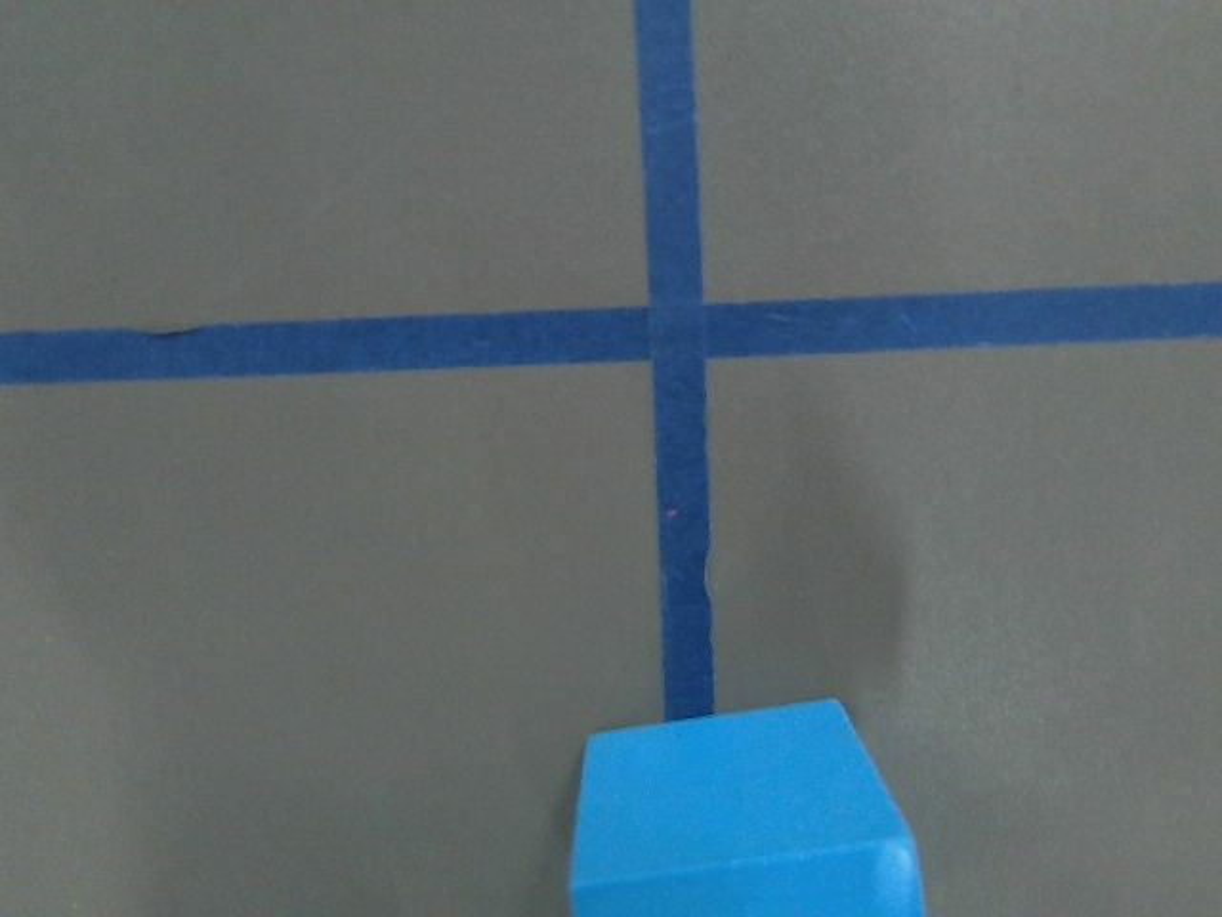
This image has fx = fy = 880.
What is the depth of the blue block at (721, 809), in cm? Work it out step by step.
Actual size ≈ 5.0 cm
Endpoints: (577, 809), (898, 809)
Size in pixels = 898 - 577 = 321 px
Distance = focal length × actual size / size in pixels = 880 × 5.0 / 321 = 13.7 cm
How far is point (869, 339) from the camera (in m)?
0.163
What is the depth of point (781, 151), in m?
0.159
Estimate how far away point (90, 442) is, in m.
0.171
